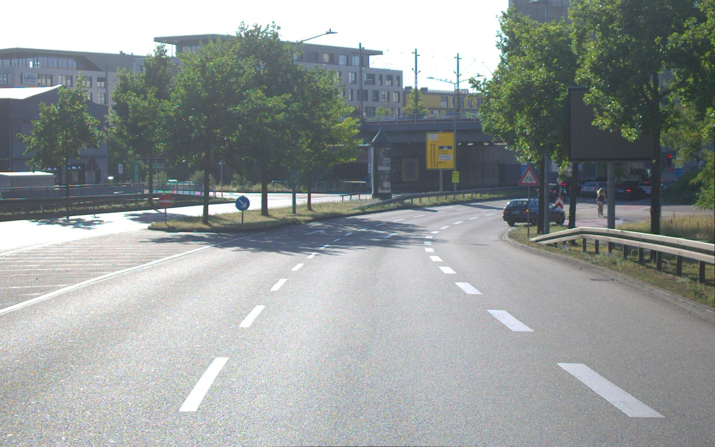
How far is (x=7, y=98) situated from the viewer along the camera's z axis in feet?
183

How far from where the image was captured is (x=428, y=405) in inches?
377

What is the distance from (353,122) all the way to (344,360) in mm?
64989

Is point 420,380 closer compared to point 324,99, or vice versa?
point 420,380

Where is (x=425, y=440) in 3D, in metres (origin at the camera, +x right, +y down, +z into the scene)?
(0.45, 1.43, 8.31)

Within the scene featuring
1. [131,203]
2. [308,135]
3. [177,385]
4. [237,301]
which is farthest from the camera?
[131,203]

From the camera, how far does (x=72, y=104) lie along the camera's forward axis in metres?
66.3

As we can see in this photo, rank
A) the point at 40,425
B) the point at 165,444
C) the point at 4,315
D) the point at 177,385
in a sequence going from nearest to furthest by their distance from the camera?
1. the point at 165,444
2. the point at 40,425
3. the point at 177,385
4. the point at 4,315

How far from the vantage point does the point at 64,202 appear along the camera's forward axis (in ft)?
242

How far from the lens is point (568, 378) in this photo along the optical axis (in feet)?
36.9

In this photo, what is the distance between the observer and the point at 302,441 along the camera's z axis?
8123 millimetres

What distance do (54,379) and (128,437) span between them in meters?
2.69

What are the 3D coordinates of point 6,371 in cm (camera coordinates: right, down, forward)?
(-304, 132, 1115)

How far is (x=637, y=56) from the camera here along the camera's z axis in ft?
90.7

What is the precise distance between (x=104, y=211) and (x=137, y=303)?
49571 millimetres

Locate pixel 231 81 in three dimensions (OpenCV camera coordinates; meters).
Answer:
(-5.02, -5.58, 52.01)

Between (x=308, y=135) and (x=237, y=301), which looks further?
(x=308, y=135)

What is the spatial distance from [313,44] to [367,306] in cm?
4820

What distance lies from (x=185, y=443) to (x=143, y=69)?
72984 mm

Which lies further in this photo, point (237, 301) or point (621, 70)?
point (621, 70)

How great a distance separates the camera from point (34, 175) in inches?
2721

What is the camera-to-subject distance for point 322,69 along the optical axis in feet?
209

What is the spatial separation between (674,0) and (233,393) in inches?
771
